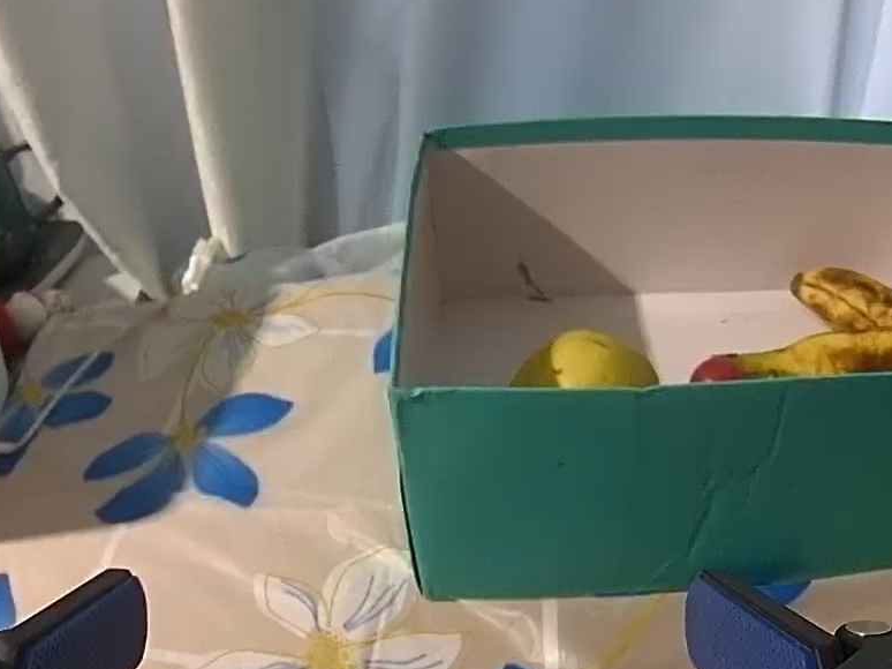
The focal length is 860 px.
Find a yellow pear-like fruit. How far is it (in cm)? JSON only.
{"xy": [580, 359], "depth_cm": 35.1}
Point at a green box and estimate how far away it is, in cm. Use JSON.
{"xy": [663, 233], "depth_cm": 45.3}
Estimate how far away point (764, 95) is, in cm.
55.7
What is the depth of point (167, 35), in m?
0.508
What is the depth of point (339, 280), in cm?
51.9
